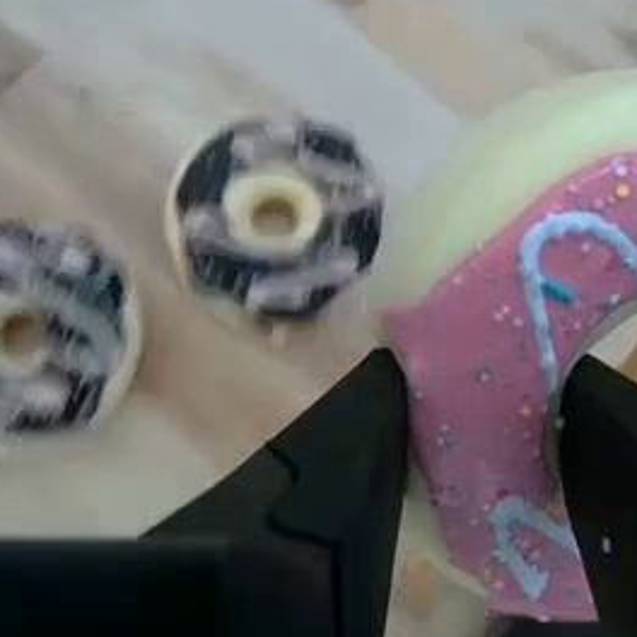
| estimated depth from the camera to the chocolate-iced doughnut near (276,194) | 29.4 centimetres |
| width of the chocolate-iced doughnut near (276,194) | 7.9 centimetres |
